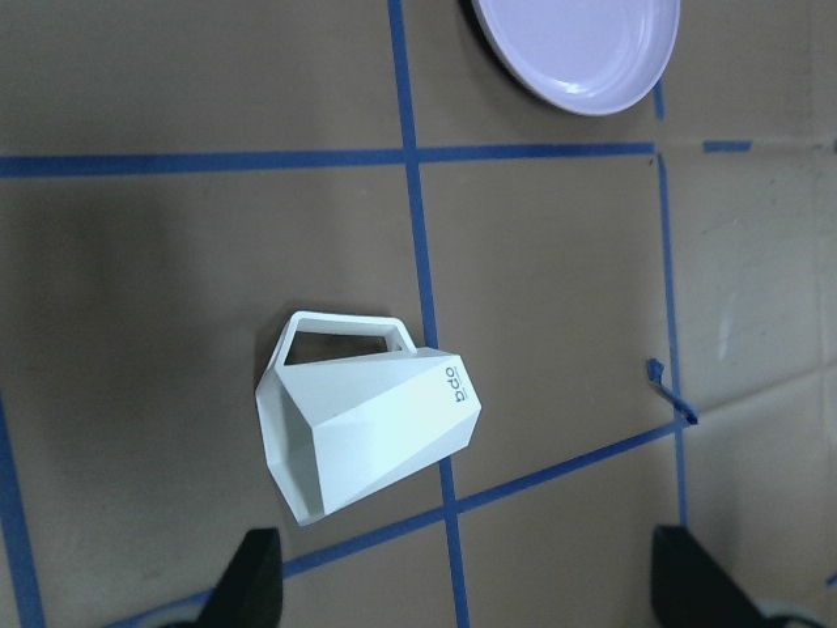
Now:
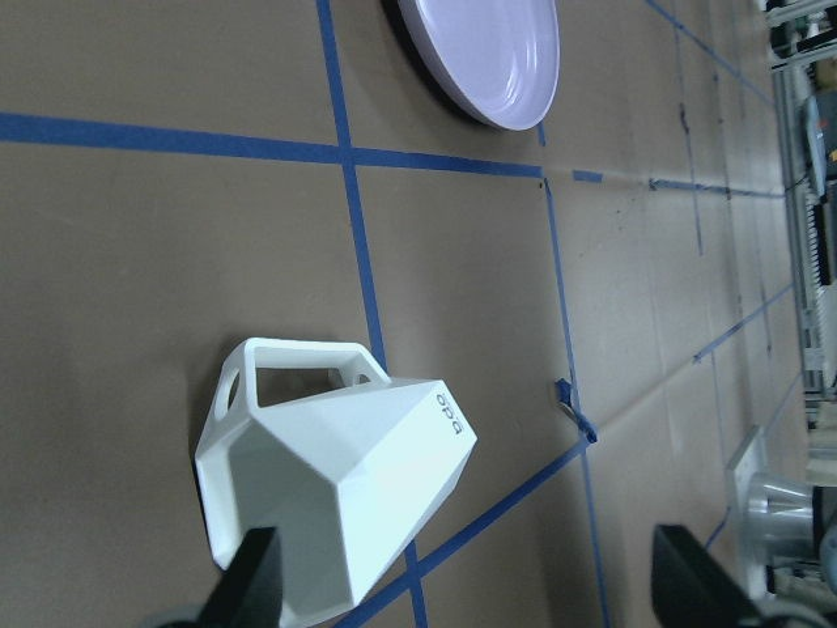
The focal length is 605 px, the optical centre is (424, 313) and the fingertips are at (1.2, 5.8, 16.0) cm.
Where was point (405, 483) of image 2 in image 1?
[386, 435]
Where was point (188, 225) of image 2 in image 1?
[262, 224]
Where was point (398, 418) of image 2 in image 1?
[395, 383]
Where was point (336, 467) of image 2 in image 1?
[317, 416]
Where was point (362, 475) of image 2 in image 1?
[341, 425]
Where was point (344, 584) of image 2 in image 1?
[321, 499]
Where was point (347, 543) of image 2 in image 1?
[319, 471]
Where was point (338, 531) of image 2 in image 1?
[315, 463]
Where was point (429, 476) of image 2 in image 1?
[416, 433]
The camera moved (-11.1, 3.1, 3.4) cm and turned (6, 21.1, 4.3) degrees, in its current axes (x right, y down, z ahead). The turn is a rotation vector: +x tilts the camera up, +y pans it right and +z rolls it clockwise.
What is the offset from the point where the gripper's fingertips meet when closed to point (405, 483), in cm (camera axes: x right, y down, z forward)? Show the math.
Same point in image 1: (386, 435)
Lens distortion: small
Corrected for the turn = (386, 435) rotated by (-6, -21.1, -4.3) degrees = (155, 531)
Shift in x = 155 - 405 = -250 px
Pixels from centre = 155 - 424 = -269 px
Depth = (focal length * move right - pixels from centre * move ahead) / shift = (605 * (-11.1) - (-269) * 3.4) / (-250) = (-6715.5 - (-914.6)) / (-250) = -5800.9 / (-250) = 23.2 cm
Right of the camera = (x - centre x) * depth / focal length = (405 - 424) * 23.2 / 605 = -0.7 cm
Down from the camera = (y - centre y) * depth / focal length = (483 - 313) * 23.2 / 605 = 6.5 cm
Offset = (right, down, depth) - fingertips = (-0.7, 6.5, 23.2) - (1.2, 5.8, 16.0) = (-1.9, 0.7, 7.2) cm
Between the fingers? no
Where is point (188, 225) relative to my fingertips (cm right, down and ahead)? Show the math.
Same point in image 1: (262, 224)
Lens distortion: small
Corrected for the turn = (262, 224) rotated by (-6, -21.1, -4.3) degrees = (-19, 302)
Shift in x = -19 - 188 = -207 px
Pixels from centre = -19 - 424 = -443 px
Depth = (focal length * move right - pixels from centre * move ahead) / shift = (605 * (-11.1) - (-443) * 3.4) / (-207) = (-6715.5 - (-1506.2)) / (-207) = -5209.3 / (-207) = 25.2 cm
Right of the camera = (x - centre x) * depth / focal length = (188 - 424) * 25.2 / 605 = -9.8 cm
Down from the camera = (y - centre y) * depth / focal length = (225 - 313) * 25.2 / 605 = -3.7 cm
Offset = (right, down, depth) - fingertips = (-9.8, -3.7, 25.2) - (1.2, 5.8, 16.0) = (-11.0, -9.5, 9.2) cm
Between the fingers? no
